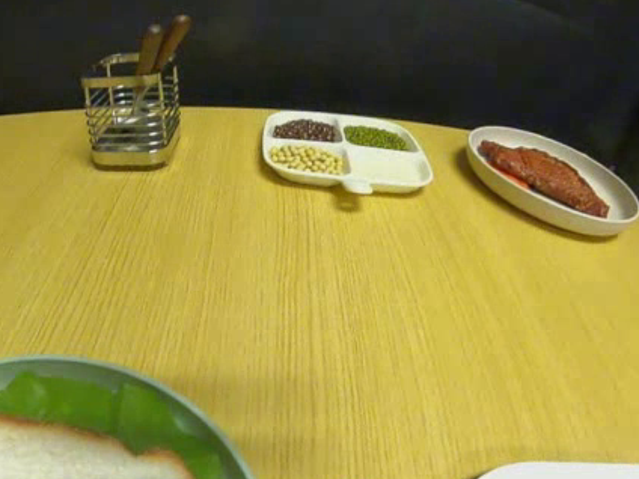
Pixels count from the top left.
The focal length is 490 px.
Input: is the spot at pixel 0,449 further away than 8 centimetres from cam
Return a boolean.
Output: true
Input: How far would I have to move to get from the round wooden desk near 299,311 to the spot at pixel 296,419 in a straight line in cm?
Output: 9 centimetres
Input: How far back from the lens is the spot at pixel 484,478 in cm?
Output: 21 centimetres
